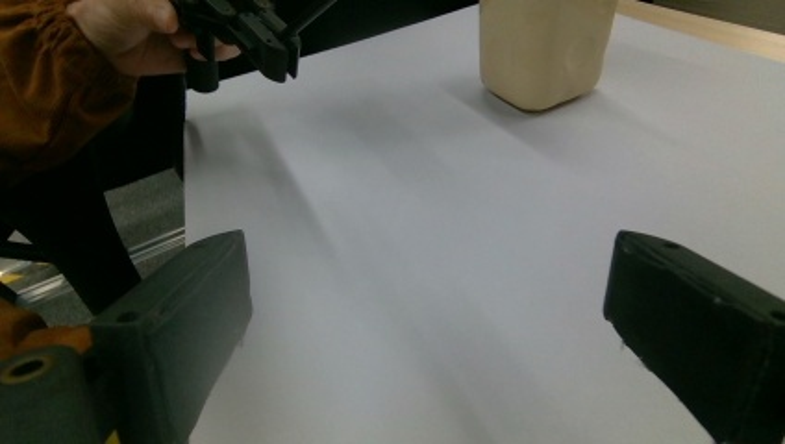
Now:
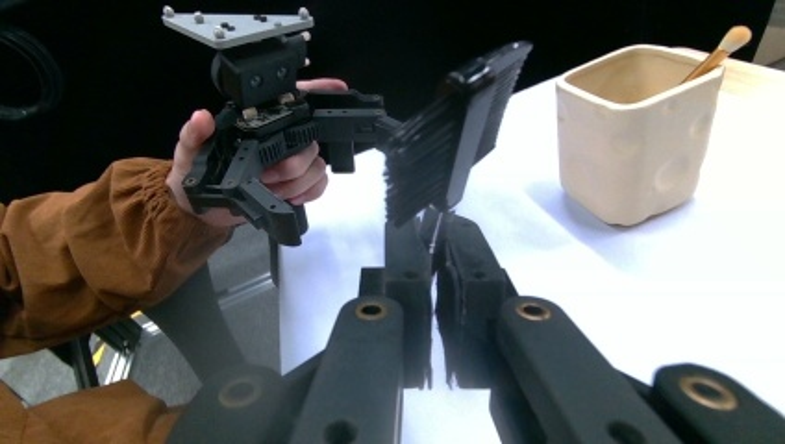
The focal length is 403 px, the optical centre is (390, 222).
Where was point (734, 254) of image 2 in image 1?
[627, 127]
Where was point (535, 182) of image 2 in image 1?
[456, 82]
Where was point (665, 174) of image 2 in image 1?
[574, 53]
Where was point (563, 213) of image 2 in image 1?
[481, 105]
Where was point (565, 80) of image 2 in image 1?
out of view
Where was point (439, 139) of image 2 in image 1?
moved
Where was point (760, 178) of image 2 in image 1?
[647, 74]
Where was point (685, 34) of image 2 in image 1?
out of view
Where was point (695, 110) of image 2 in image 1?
out of view
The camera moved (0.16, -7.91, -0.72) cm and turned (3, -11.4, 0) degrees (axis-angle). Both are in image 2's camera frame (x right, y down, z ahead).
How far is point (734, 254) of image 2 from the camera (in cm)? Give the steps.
Match in image 1: (627, 127)
Lens distortion: small
Without the rotation = (627, 127) rotated by (-3, 11.4, 0) degrees = (747, 136)
Shift in y = 136 - 254 = -118 px
Pixels from centre = 136 - 222 = -86 px
Depth = (focal length × move down - pixels from centre × move ahead) / shift = (403 × (-7.91) - (-86) × (-0.72)) / (-118) = (-3187.73 - 61.92) / (-118) = -3249.65 / (-118) = 27.5 cm
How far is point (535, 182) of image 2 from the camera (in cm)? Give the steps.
Match in image 1: (456, 82)
Lens distortion: small
Without the rotation = (456, 82) rotated by (-3, 11.4, 0) degrees = (540, 98)
Shift in y = 98 - 182 = -84 px
Pixels from centre = 98 - 222 = -124 px
Depth = (focal length × move down - pixels from centre × move ahead) / shift = (403 × (-7.91) - (-124) × (-0.72)) / (-84) = (-3187.73 - 89.28) / (-84) = -3277.01 / (-84) = 39.0 cm
